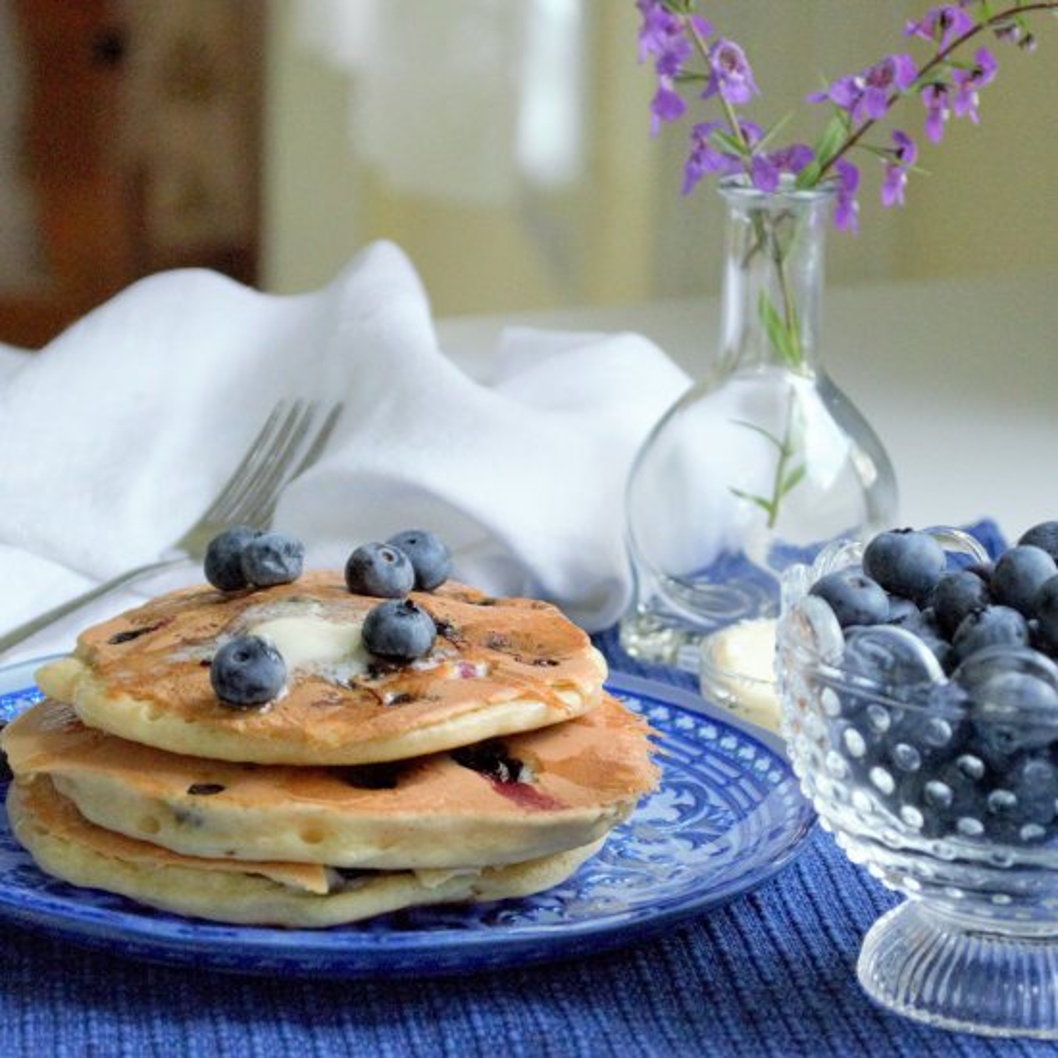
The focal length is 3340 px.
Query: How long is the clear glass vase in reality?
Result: roughly 130mm
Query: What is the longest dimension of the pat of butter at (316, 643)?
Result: roughly 26mm
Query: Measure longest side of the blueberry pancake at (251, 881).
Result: roughly 108mm
